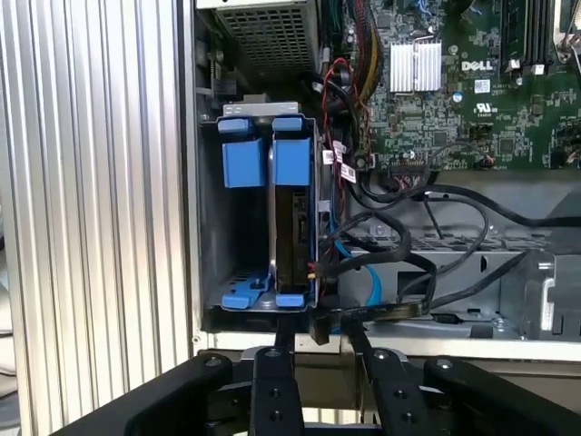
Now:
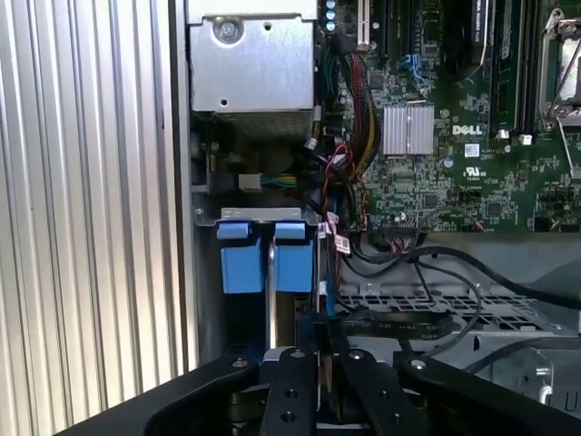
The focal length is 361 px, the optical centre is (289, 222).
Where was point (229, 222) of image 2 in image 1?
[230, 118]
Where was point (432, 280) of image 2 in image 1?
[444, 223]
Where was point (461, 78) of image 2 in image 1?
[466, 6]
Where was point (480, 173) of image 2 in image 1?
[491, 109]
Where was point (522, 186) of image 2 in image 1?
[536, 122]
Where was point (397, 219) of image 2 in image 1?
[405, 156]
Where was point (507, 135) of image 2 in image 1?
[517, 65]
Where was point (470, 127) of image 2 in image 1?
[480, 63]
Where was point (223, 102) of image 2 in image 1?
[224, 0]
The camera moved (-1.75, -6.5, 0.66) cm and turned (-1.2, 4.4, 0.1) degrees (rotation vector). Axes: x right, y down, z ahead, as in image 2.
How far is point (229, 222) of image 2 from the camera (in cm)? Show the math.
Match in image 1: (230, 118)
Lens distortion: small
Without the rotation = (230, 118) rotated by (1.2, -4.4, -0.1) degrees = (200, 108)
Parallax in y = 108 - 222 = -114 px
Pixels from centre = 108 - 222 = -114 px
Depth = (focal length * move down - pixels from centre * move ahead) / parallax = (361 * (-6.5) - (-114) * 0.66) / (-114) = (-2346.5 - (-75.24)) / (-114) = -2271.26 / (-114) = 19.9 cm
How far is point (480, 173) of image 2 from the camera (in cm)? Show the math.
Match in image 1: (491, 109)
Lens distortion: small
Without the rotation = (491, 109) rotated by (1.2, -4.4, -0.1) degrees = (457, 105)
Parallax in y = 105 - 173 = -68 px
Pixels from centre = 105 - 222 = -117 px
Depth = (focal length * move down - pixels from centre * move ahead) / parallax = (361 * (-6.5) - (-117) * 0.66) / (-68) = (-2346.5 - (-77.22)) / (-68) = -2269.28 / (-68) = 33.4 cm
